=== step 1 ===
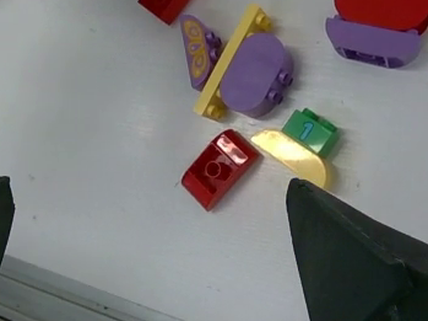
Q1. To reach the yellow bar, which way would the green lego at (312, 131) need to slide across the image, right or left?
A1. left

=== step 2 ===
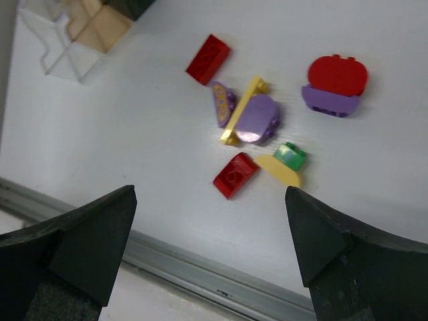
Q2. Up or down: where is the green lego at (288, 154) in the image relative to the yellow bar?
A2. down

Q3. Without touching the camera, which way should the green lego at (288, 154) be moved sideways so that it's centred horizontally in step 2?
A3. left

